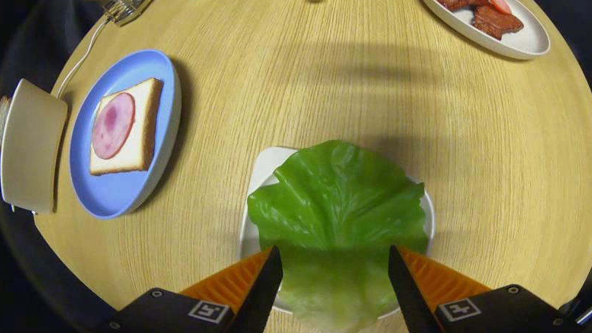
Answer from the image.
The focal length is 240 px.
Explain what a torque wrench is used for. A torque wrench is used to tighten a nut or bolt to a specific torque.
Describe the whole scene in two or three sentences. A camera looks down on a light wooden table, with a gripper's black and orange fingers reaching in from the bottom edge. A large green leaf lies over a white dish near the fingers, and a blue plate on the left holds a slice of bread topped with a round pink slice. Part of a white plate with reddish-brown food shows at the top right, and a cream-coloured container stands at the left edge.
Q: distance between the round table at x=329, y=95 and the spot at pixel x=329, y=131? about 38 mm
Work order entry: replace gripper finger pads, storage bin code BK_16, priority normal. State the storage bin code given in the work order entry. The storage bin code is BK_16.
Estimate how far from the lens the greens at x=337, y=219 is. about 154 mm
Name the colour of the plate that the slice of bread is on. The plate under the bread is blue.
